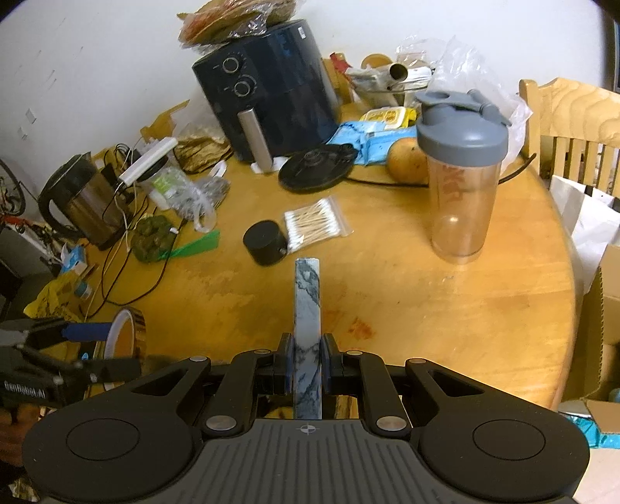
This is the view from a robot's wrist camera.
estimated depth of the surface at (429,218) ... 389 millimeters
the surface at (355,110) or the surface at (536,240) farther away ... the surface at (355,110)
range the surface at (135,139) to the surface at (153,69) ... 350 millimeters
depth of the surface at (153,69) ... 755 millimeters
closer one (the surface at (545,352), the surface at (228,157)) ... the surface at (545,352)
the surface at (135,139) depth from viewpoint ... 1005 millimeters
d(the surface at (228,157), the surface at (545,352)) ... 792 millimeters
